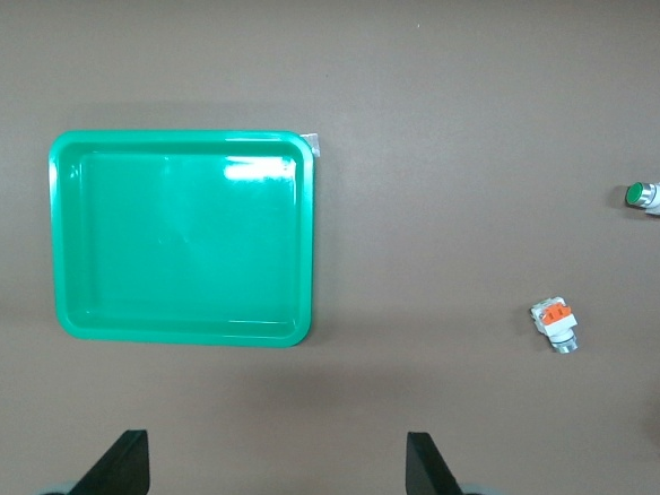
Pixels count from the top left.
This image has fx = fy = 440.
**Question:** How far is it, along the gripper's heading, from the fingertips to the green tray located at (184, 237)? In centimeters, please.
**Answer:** about 41.2 centimeters

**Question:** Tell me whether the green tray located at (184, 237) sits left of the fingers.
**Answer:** yes

